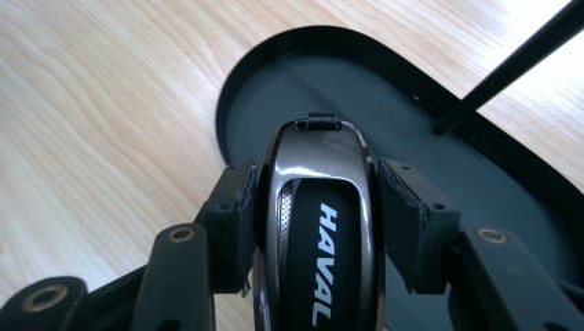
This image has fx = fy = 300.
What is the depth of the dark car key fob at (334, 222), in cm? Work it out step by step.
Real size ~ 3.3 cm
Edges: (259, 222), (379, 222)
Size in pixels = 379 - 259 = 120 px
Distance = focal length * real size / size in pixels = 300 * 3.3 / 120 = 8.2 cm
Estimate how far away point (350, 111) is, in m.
0.25
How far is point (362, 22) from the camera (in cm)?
27.4
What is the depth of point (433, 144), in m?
0.24
